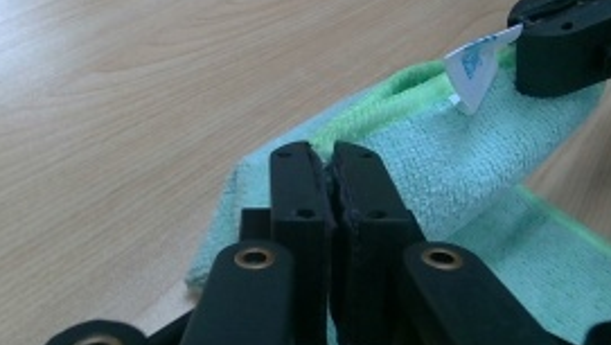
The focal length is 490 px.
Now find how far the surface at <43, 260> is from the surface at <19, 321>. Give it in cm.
Close to 2.2 centimetres.
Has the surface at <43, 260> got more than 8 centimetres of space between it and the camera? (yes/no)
yes
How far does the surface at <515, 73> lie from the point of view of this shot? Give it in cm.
Close to 13.8 centimetres.
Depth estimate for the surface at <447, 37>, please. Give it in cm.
I'd say 27.2 centimetres.
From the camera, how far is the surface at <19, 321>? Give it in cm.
It's roughly 14.6 centimetres from the lens.
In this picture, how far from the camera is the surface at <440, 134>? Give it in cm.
About 11.6 centimetres.
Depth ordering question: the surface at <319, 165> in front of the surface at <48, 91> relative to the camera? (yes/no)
yes
